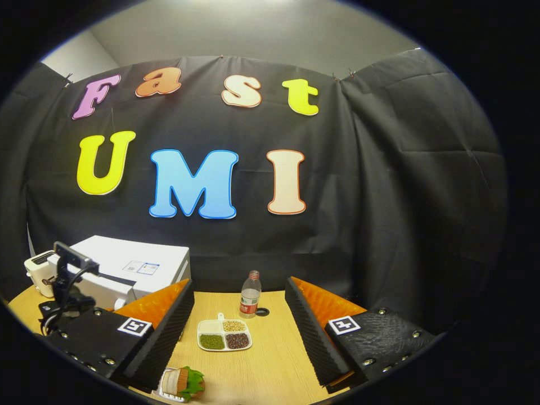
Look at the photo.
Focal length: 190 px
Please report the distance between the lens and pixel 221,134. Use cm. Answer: 64.3 cm
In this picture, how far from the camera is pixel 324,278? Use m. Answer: 0.762 m
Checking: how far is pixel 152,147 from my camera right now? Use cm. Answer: 55.4 cm
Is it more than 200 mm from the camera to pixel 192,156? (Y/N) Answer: Y
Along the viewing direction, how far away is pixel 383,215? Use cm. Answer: 65.7 cm
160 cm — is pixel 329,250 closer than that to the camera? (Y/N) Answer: Y
